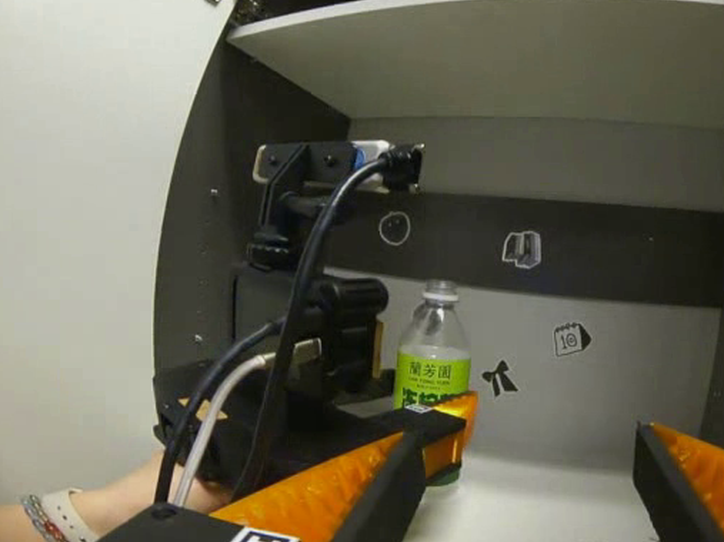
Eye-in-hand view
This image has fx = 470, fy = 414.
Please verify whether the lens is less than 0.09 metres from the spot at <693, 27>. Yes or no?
no

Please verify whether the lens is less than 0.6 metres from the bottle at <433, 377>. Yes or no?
yes

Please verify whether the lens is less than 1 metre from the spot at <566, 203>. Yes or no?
yes

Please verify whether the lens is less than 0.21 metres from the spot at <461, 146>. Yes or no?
no

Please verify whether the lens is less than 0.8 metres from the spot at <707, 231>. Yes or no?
yes

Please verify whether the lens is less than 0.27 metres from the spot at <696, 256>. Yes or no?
no

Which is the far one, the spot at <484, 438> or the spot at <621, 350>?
the spot at <484, 438>

